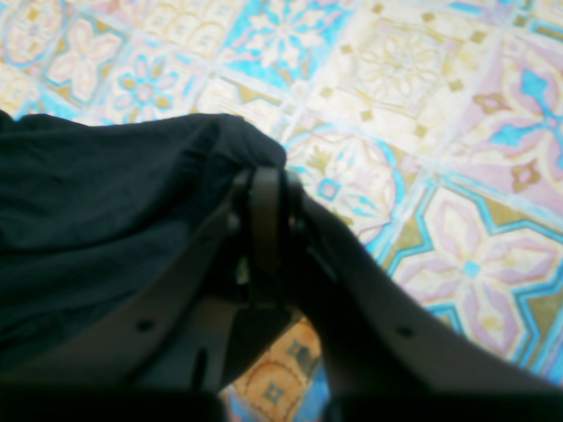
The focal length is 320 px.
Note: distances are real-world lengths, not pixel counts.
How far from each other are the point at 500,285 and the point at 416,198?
5.9 cm

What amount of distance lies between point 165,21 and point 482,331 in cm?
30.8

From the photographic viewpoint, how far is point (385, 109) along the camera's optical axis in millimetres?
196

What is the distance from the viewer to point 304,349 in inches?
7.04

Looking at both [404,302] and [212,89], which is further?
[212,89]

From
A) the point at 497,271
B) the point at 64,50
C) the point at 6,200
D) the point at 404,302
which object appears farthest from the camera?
the point at 64,50

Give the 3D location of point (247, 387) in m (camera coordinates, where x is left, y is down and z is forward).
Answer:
(0.020, 0.102, 0.183)

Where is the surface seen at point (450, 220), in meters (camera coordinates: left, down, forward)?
(-0.090, 0.005, 0.174)

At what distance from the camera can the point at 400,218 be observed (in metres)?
0.181

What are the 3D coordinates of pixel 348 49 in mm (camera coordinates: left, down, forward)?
(-43, -106, 212)

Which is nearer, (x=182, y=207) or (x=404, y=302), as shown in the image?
(x=404, y=302)

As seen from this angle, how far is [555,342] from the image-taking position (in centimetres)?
15.2

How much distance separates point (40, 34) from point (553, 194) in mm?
429

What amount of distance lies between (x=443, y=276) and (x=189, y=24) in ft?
0.841

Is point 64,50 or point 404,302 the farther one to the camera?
point 64,50

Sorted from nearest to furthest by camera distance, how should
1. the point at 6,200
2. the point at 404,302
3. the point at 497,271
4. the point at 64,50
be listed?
the point at 404,302 < the point at 497,271 < the point at 6,200 < the point at 64,50

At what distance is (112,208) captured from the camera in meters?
0.198

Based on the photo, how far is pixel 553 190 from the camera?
16.5cm

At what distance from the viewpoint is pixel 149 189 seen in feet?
0.631

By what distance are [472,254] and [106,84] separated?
0.294m

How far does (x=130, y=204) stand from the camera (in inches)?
7.65

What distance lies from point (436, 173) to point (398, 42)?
88 mm

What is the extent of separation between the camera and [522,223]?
16.5cm
